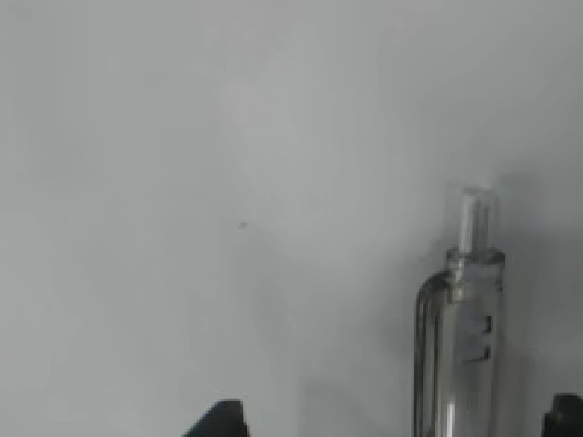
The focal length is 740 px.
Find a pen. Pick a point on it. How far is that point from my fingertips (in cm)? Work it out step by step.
Where the fingertips would meet: at (390, 418), depth ~ 12.1 cm
Pen: at (460, 300), depth ~ 13.2 cm
Forward = object depth - fingertip depth = 13.2 - 12.1 = 1.1 cm
Right of the fingertips ~ 1.2 cm
Down from the fingertips ~ -1.9 cm
Distance = sqrt(forward**2 + right**2 + down**2) = sqrt(1.1**2 + 1.2**2 + (-1.9)**2) = 2.5 cm
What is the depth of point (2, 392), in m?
0.163
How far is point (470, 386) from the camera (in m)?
0.135
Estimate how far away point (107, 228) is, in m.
0.150
